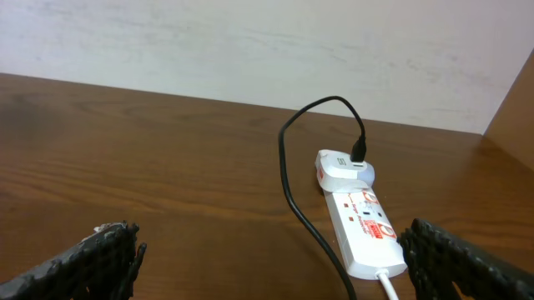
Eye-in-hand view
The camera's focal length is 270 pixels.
Question: the white adapter at (345, 176) less than 40 cm from the end effector fingertips
Return JSON.
Answer: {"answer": true}

